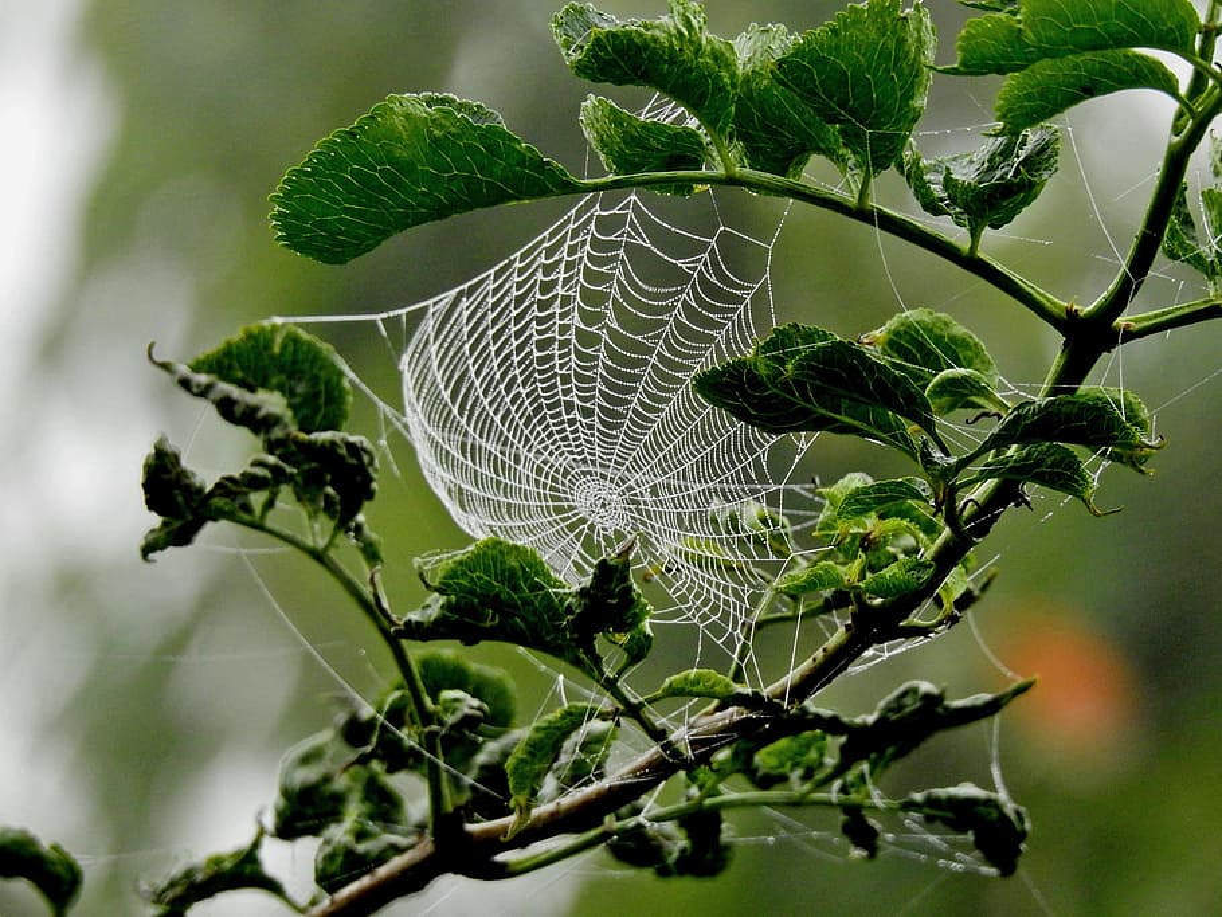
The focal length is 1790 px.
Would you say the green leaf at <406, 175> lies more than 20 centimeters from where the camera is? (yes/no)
yes
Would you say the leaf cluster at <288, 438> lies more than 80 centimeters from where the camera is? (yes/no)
no
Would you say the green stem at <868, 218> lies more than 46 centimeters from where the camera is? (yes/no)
no
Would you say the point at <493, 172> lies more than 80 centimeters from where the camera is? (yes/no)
no
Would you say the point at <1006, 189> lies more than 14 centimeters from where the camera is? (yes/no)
yes
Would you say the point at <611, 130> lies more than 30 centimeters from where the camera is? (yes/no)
yes
